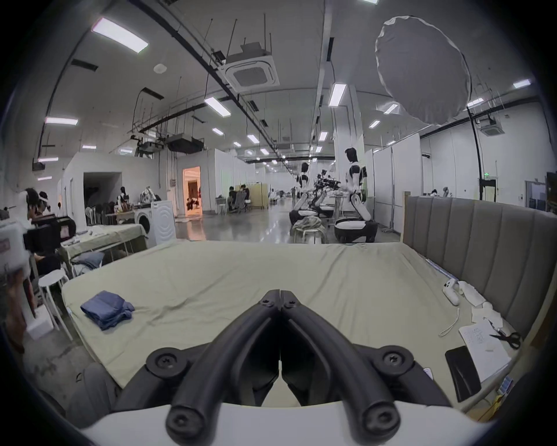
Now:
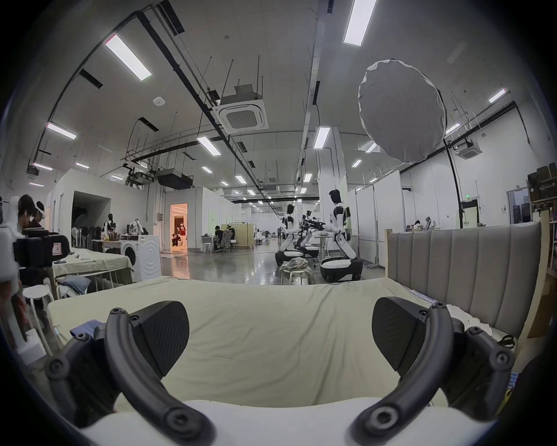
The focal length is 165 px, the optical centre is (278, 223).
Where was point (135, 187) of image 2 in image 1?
[146, 156]
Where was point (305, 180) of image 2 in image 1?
[321, 139]
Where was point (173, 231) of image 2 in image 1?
[187, 195]
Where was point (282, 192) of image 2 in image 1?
[296, 150]
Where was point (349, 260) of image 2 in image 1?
[364, 222]
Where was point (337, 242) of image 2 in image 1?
[352, 203]
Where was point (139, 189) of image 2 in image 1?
[150, 158]
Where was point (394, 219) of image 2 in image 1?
[411, 185]
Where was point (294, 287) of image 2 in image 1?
[307, 245]
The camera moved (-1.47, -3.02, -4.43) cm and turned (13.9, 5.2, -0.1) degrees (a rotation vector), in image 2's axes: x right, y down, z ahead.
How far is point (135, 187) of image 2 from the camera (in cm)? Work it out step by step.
Same point in image 1: (146, 156)
Lens distortion: too large to triangulate
Depth by eye ≈ 552.2 cm
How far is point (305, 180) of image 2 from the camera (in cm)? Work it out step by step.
Same point in image 1: (321, 139)
Lens distortion: too large to triangulate
Depth by eye ≈ 767.8 cm
